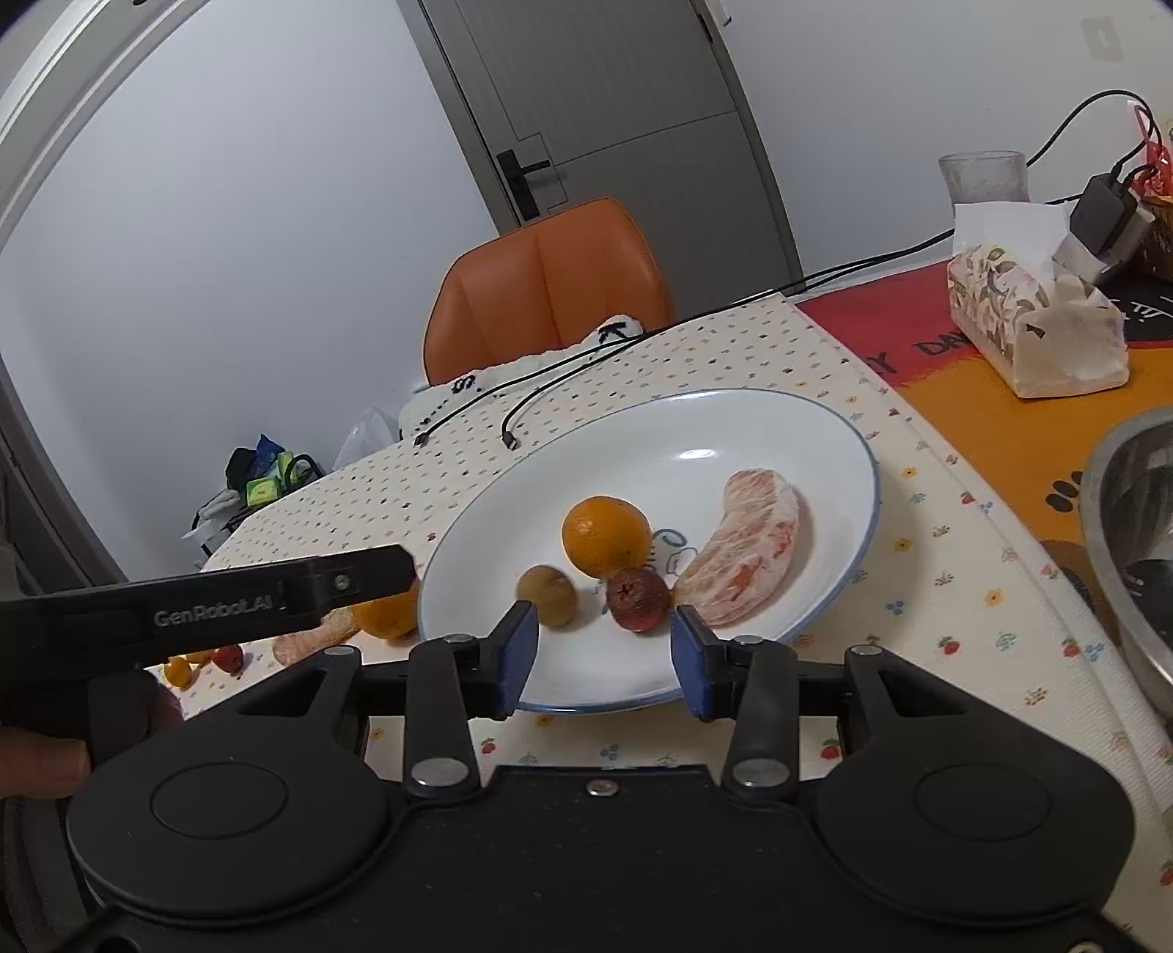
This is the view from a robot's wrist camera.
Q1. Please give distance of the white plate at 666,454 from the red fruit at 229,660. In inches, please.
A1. Roughly 13.0 in.

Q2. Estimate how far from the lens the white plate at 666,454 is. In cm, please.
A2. 30.4 cm or so.

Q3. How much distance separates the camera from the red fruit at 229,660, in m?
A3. It's 0.307 m away.

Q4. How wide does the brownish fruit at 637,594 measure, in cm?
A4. Something like 2.5 cm.

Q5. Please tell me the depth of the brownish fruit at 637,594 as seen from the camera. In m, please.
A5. Maybe 0.207 m.

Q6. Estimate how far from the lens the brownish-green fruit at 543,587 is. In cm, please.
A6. It's about 23.2 cm away.

